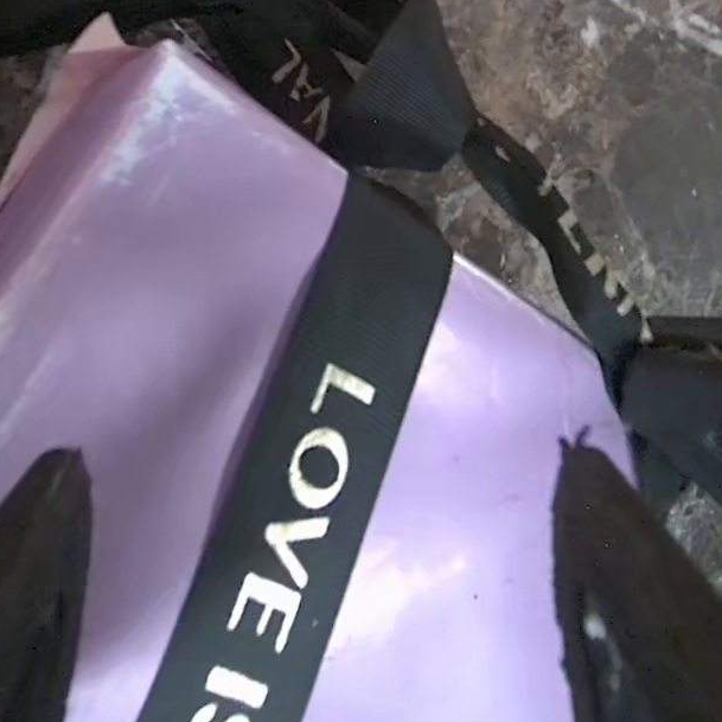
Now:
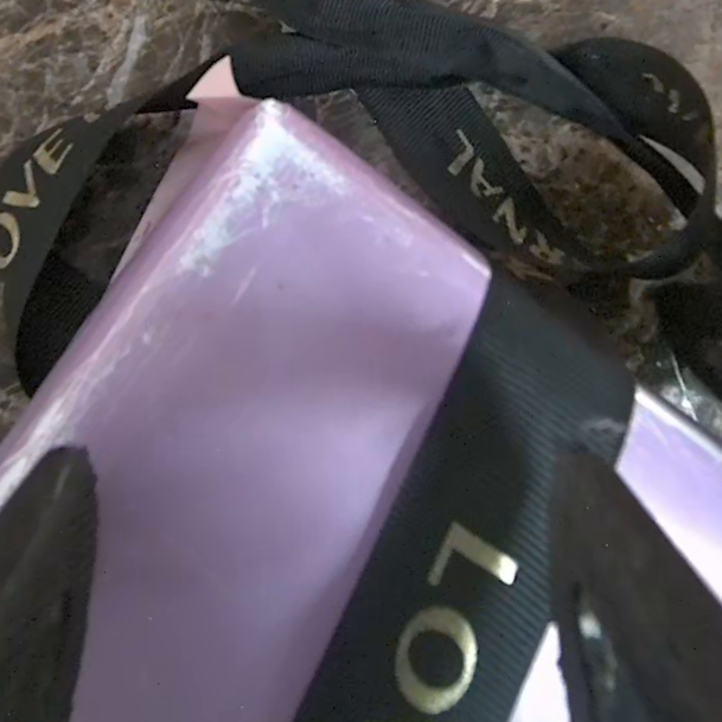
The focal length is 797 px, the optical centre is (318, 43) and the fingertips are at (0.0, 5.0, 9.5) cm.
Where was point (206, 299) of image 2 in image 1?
[127, 206]
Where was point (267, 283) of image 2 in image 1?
[177, 191]
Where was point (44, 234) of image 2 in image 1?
out of view
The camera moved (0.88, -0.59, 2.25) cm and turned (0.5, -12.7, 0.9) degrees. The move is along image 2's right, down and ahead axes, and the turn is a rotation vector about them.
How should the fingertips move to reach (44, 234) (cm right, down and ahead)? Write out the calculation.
In image 1: out of view, so can't triangulate
Depth by eye ≈ 16.7 cm
Right of the camera ≈ -5.7 cm
Down from the camera ≈ 3.7 cm
Offset = (right, down, depth) - fingertips = (-5.7, 3.7, 16.7) - (0.0, 5.0, 9.5) = (-5.7, -1.3, 7.2) cm
Between the fingers? no
